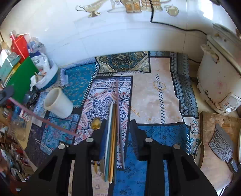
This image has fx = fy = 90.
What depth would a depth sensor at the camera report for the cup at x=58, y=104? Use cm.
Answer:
approx. 26.0 centimetres
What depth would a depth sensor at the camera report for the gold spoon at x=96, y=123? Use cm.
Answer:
approx. 28.4 centimetres
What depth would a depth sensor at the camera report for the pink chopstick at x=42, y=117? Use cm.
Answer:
approx. 34.9 centimetres
